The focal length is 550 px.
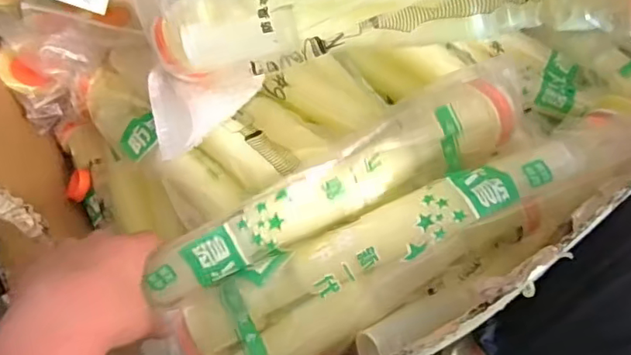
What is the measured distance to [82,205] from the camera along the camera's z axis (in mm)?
619

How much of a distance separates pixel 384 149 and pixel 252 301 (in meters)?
0.155

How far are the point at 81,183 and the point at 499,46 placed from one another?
479 mm

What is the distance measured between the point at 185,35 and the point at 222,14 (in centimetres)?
4.0

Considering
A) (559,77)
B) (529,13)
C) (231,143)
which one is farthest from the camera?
(559,77)

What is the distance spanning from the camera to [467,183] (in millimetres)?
404

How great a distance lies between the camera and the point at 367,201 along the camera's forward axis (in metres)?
0.427

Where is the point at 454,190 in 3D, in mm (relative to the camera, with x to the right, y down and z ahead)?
(102, 9, 400)

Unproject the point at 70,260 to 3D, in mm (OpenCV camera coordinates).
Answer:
(-138, 46, 309)

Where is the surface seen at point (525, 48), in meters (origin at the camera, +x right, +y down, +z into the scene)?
(0.229, -0.141, 0.598)

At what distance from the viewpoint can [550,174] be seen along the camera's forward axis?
40.4cm

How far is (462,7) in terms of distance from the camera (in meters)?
0.361

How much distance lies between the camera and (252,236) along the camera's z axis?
40.9 centimetres

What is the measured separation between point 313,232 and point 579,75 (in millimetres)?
372

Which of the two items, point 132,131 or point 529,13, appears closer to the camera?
point 529,13

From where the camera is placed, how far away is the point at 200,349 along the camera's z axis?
422 millimetres

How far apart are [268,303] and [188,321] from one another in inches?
2.51

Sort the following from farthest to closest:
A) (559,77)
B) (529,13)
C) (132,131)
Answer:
1. (559,77)
2. (132,131)
3. (529,13)

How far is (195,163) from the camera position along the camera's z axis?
49.2cm

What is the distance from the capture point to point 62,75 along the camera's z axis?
54.3 cm

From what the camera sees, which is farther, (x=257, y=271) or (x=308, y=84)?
(x=308, y=84)

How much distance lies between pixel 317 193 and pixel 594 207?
188mm
